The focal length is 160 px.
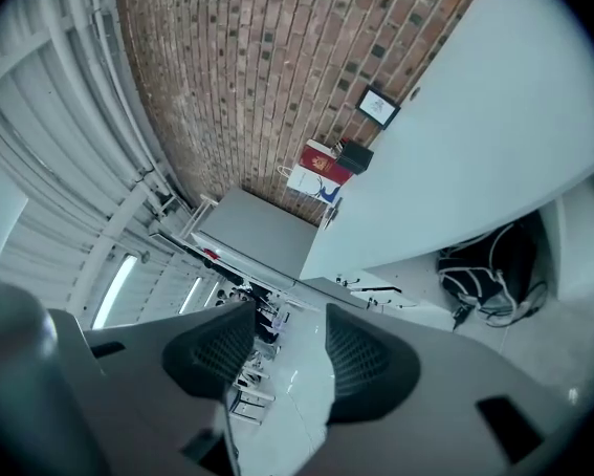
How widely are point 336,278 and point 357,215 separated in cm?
30.2

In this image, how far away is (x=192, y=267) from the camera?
387.7cm

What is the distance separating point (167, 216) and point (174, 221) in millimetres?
226

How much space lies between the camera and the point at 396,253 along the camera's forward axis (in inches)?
9.53

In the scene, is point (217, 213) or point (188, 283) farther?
point (188, 283)

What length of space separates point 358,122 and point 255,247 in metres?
0.965

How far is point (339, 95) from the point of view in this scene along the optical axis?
0.491m

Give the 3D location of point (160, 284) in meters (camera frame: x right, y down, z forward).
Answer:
(-2.966, 1.070, 2.724)

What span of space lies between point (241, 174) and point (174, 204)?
1.512 meters

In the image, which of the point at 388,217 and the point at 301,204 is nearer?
the point at 388,217

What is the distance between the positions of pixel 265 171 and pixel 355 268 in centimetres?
95.6

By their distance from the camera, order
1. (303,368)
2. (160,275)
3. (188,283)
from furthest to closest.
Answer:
1. (188,283)
2. (160,275)
3. (303,368)

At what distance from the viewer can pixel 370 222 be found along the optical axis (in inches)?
14.84

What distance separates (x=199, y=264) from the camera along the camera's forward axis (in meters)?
4.209

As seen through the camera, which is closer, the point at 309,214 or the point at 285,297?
the point at 309,214

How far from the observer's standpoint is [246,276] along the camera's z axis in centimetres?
151.7

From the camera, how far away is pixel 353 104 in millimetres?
502

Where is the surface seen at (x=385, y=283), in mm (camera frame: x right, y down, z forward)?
(320, 167, 532)

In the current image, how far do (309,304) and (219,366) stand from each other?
166.6cm

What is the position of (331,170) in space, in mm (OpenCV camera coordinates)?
(176, -336, 743)

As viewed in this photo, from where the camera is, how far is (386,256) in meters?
0.267

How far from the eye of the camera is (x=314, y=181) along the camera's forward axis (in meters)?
0.831

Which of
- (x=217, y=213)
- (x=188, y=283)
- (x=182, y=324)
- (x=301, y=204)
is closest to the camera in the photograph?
(x=182, y=324)
